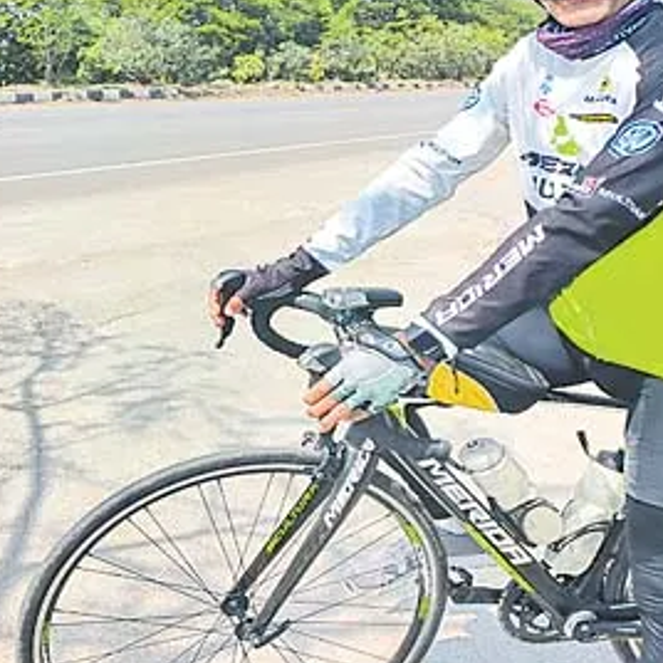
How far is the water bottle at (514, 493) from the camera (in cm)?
217.0
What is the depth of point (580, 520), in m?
2.25
